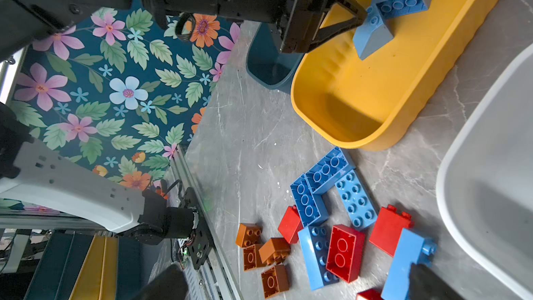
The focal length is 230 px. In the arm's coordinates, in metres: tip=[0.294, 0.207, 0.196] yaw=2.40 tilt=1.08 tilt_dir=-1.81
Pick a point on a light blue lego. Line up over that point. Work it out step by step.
Light blue lego: pixel (414, 250)
Going straight down, the gripper lands at: (420, 267)
Offset right in the image ≈ 0.006 m (measured parallel to the ground, though from here the point appears left of the landing spot)
Offset up in the image ≈ 0.013 m
Image right, in the arm's axes = (cos(yaw), sin(yaw)) = (cos(2.40), sin(2.40)) = (-0.737, 0.675)
Image up, in the arm's axes = (-sin(yaw), cos(yaw)) = (-0.675, -0.737)
Move = offset right · image right + offset up · image up = 0.006 · (-0.737, 0.675) + 0.013 · (-0.675, -0.737) = (-0.013, -0.006) m
New position = tip + move = (0.294, 0.207) + (-0.013, -0.006) = (0.281, 0.201) m
Distance to move = √((-0.013)² + (-0.006)²) = 0.014 m
Lined up already (within 0.02 m)? 0.014 < 0.02, so yes
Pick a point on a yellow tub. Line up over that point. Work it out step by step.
Yellow tub: pixel (360, 100)
Going straight down, the gripper lands at: (420, 267)
Offset right in the image ≈ -0.033 m
Offset up in the image ≈ 0.190 m
Image right, in the arm's axes = (cos(yaw), sin(yaw)) = (cos(2.40), sin(2.40)) = (-0.737, 0.675)
Image up, in the arm's axes = (-sin(yaw), cos(yaw)) = (-0.675, -0.737)
Move = offset right · image right + offset up · image up = -0.033 · (-0.737, 0.675) + 0.190 · (-0.675, -0.737) = (-0.104, -0.162) m
New position = tip + move = (0.294, 0.207) + (-0.104, -0.162) = (0.190, 0.045) m
Distance to move = √((-0.104)² + (-0.162)²) = 0.193 m
Lined up already (within 0.02 m)? 0.193 ≥ 0.02, so no
